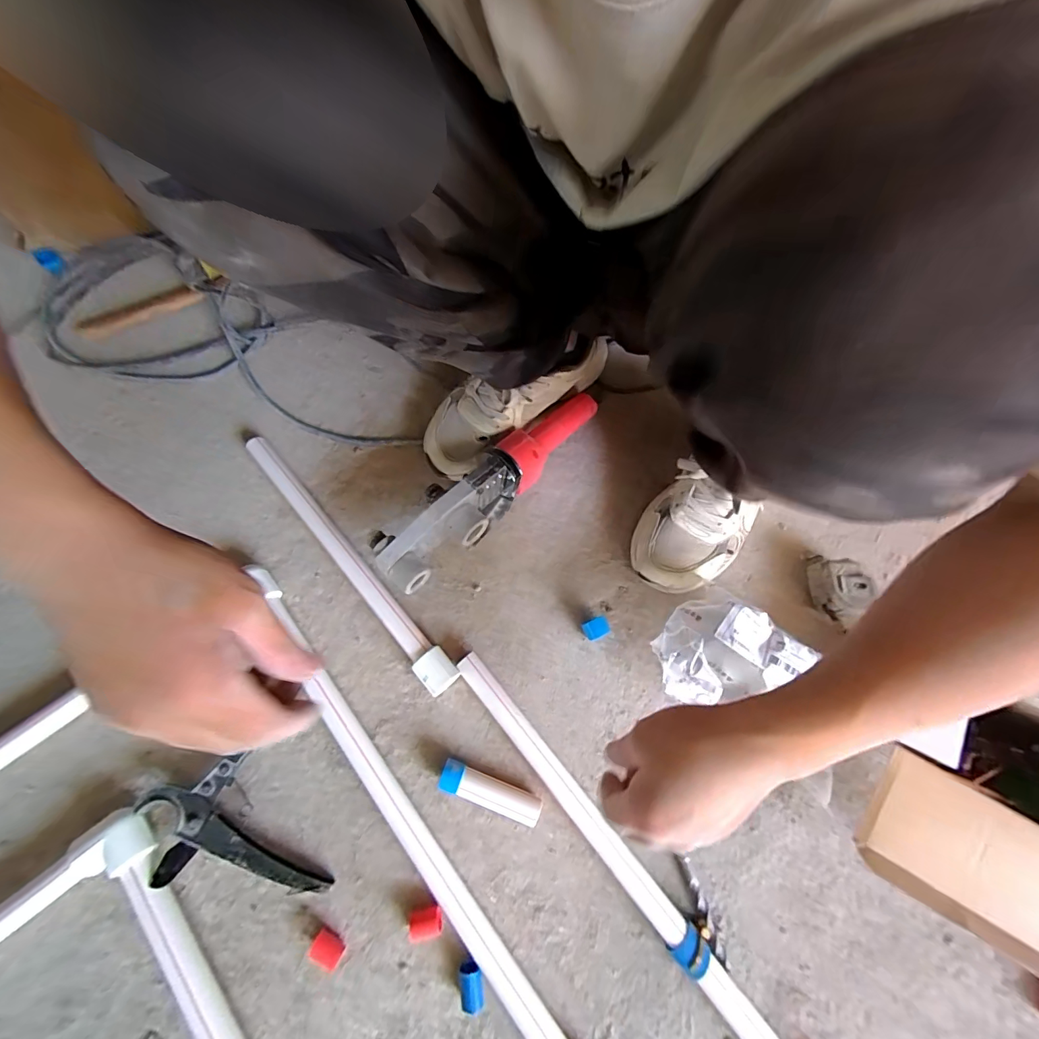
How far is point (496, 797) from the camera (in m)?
0.422
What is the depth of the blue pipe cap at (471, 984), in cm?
38.5
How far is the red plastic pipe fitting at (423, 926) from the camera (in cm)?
39.7
